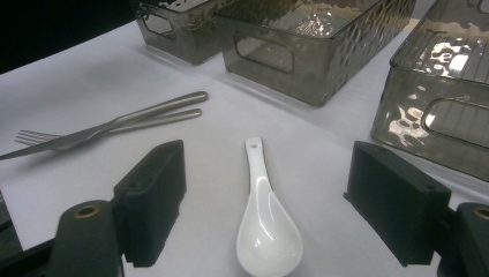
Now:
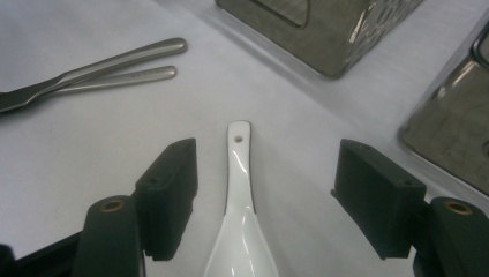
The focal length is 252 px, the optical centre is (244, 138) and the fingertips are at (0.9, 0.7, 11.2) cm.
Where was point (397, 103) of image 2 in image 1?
[366, 117]
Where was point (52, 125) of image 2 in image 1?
[107, 154]
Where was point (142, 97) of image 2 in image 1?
[176, 130]
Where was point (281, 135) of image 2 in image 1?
[286, 144]
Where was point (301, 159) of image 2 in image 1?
[303, 158]
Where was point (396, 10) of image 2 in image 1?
[352, 60]
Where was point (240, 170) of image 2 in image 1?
[258, 165]
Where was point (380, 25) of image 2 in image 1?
[343, 69]
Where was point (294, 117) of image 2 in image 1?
[293, 132]
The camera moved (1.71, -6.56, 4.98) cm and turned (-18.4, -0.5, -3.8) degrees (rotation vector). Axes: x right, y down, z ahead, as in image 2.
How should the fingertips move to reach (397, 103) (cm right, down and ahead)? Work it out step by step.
Match in image 1: (366, 117)
Lens distortion: small
With the camera's turn undone = (366, 117) rotated by (18.4, 0.5, 3.8) degrees = (382, 39)
Shift in y = 39 − 103 = -64 px
Pixels from centre = 39 − 138 = -99 px
Depth = (focal length × move down − pixels from centre × move ahead) / shift = (252 × (-6.56) − (-99) × 4.98) / (-64) = (-1653.12 − (-493.02)) / (-64) = -1160.1 / (-64) = 18.1 cm
Right of the camera = (x − centre x) × depth / focal length = (397 − 244) × 18.1 / 252 = 11.0 cm
Down from the camera = (y − centre y) × depth / focal length = (103 − 138) × 18.1 / 252 = -2.5 cm
Offset = (right, down, depth) − fingertips = (11.0, -2.5, 18.1) − (0.9, 0.7, 11.2) = (10.1, -3.2, 6.9) cm
Between the fingers? no
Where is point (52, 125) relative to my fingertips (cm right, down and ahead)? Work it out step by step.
Match in image 1: (107, 154)
Lens distortion: small
With the camera's turn undone = (107, 154) rotated by (18.4, 0.5, 3.8) degrees = (107, 62)
Shift in y = 62 − 125 = -63 px
Pixels from centre = 62 − 138 = -76 px
Depth = (focal length × move down − pixels from centre × move ahead) / shift = (252 × (-6.56) − (-76) × 4.98) / (-63) = (-1653.12 − (-378.48)) / (-63) = -1274.64 / (-63) = 20.2 cm
Right of the camera ≈ -15.6 cm
Down from the camera ≈ -1.1 cm
Offset = (right, down, depth) − fingertips = (-15.6, -1.1, 20.2) − (0.9, 0.7, 11.2) = (-16.5, -1.8, 9.0) cm
Between the fingers? no
